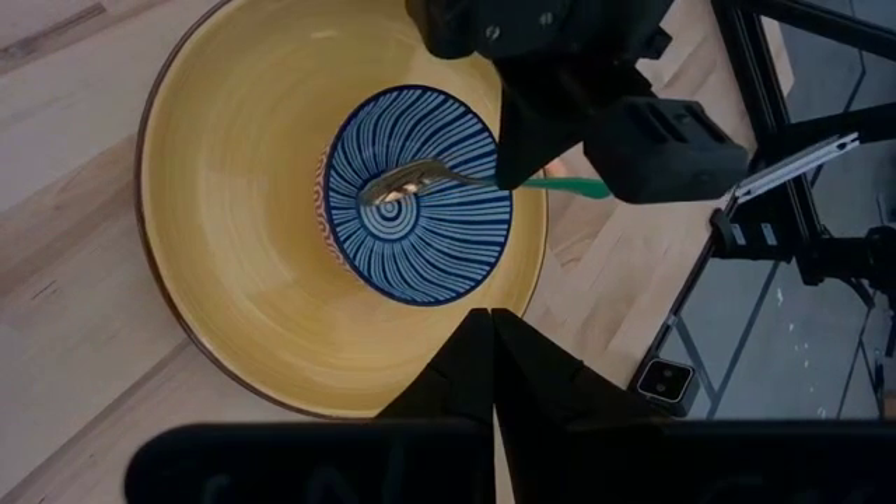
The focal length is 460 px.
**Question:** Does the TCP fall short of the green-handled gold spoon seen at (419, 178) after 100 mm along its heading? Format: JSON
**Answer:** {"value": true}

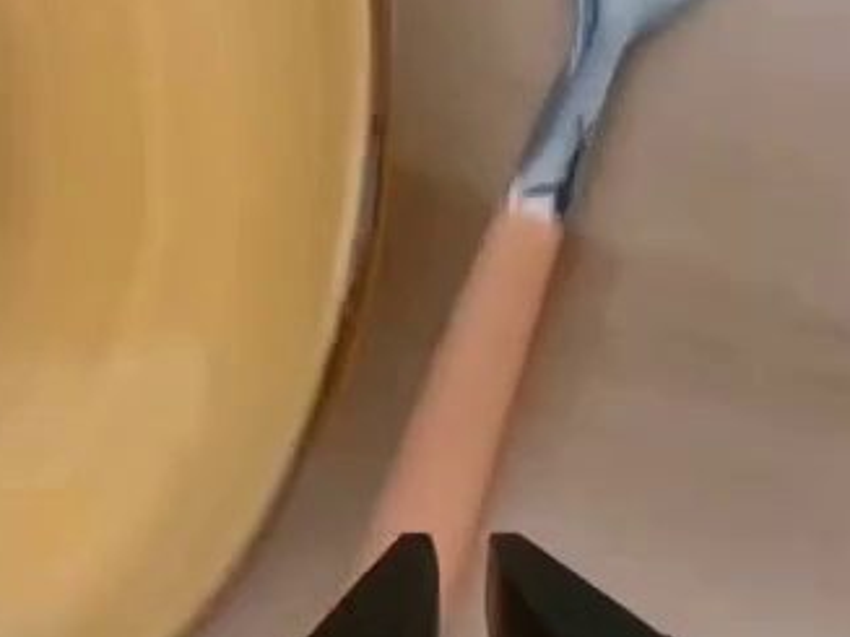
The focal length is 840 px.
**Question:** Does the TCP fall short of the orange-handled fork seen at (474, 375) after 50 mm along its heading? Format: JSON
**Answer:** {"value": false}

